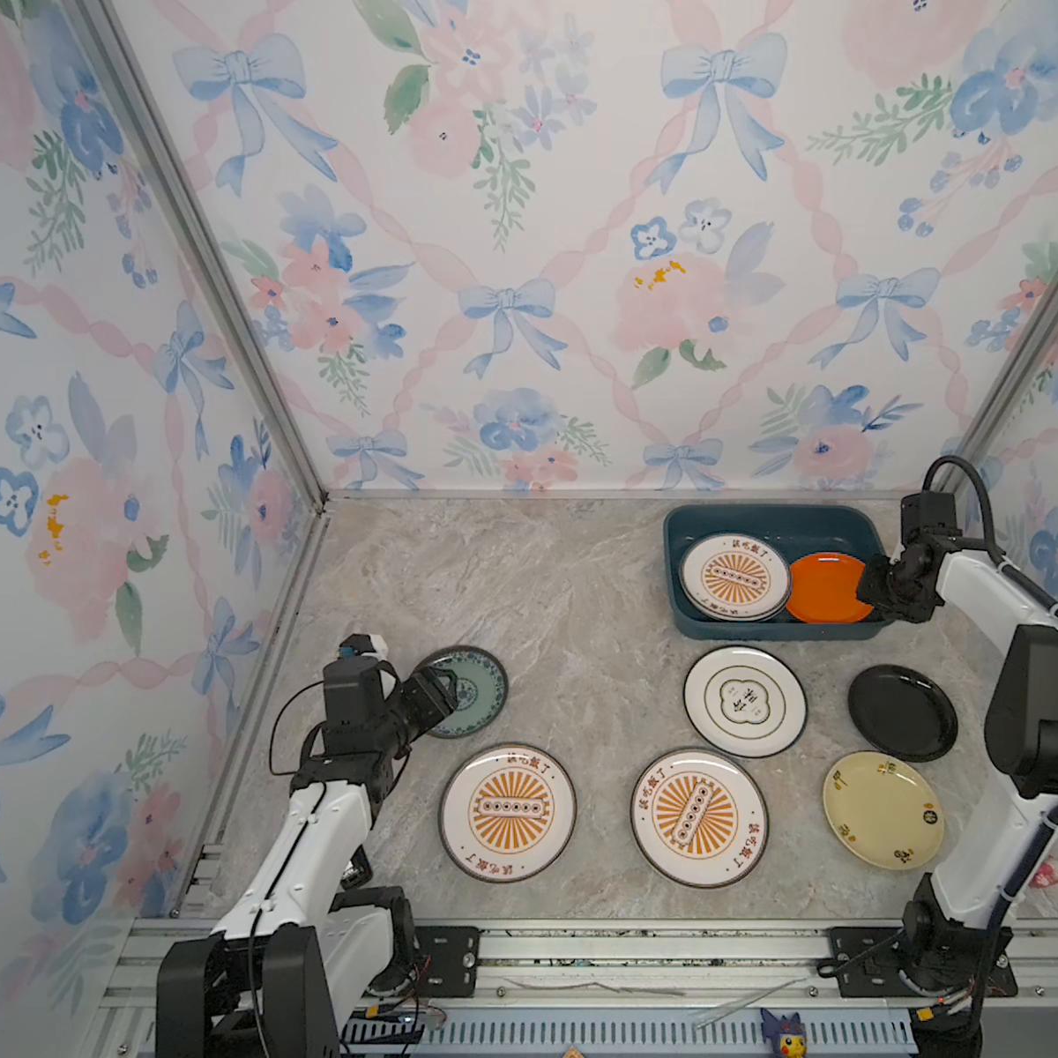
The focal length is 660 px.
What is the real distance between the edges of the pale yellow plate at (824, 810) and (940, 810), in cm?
15.1
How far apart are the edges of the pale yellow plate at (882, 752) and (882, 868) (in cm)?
15.0
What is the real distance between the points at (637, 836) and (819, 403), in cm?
76.0
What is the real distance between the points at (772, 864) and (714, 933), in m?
0.11
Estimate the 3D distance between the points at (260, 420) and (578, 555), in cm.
57.1
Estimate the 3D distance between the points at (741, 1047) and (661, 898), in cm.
16.5
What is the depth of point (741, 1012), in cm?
72.6
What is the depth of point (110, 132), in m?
0.75
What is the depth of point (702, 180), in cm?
85.8
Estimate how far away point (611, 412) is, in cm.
113.0
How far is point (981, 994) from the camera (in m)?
0.73
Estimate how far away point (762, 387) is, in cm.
109.9
